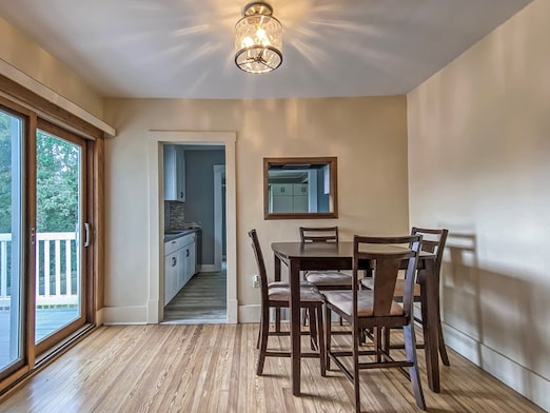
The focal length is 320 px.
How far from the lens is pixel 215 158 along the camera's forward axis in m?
6.45

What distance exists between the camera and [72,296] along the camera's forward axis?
289cm

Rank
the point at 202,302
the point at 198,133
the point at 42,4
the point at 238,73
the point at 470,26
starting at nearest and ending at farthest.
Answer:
the point at 42,4 < the point at 470,26 < the point at 238,73 < the point at 198,133 < the point at 202,302

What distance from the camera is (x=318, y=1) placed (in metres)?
1.89

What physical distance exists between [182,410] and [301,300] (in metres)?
0.96

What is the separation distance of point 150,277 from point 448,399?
2.74m

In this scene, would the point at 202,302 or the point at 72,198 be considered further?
the point at 202,302

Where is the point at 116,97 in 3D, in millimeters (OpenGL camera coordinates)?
(-1675, 1142, -3285)

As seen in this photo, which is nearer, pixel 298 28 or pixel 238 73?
pixel 298 28

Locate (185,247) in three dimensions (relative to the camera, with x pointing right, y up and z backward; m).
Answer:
(-1.44, -0.66, -4.98)

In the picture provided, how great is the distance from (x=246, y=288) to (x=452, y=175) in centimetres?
220

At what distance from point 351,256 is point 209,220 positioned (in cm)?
477

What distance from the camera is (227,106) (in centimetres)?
343

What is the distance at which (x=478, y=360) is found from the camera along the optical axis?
2418 millimetres

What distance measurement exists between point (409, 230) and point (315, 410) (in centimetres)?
230

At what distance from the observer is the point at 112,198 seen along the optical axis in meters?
3.26

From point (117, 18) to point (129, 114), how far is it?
4.89 ft

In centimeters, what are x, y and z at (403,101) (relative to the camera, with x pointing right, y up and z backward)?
(136, 111, -357)

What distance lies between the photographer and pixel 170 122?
11.0 ft

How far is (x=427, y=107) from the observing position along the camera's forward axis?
125 inches

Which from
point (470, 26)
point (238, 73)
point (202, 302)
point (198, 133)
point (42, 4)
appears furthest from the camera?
point (202, 302)

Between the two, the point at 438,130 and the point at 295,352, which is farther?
the point at 438,130

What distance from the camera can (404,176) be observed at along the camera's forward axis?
356 cm
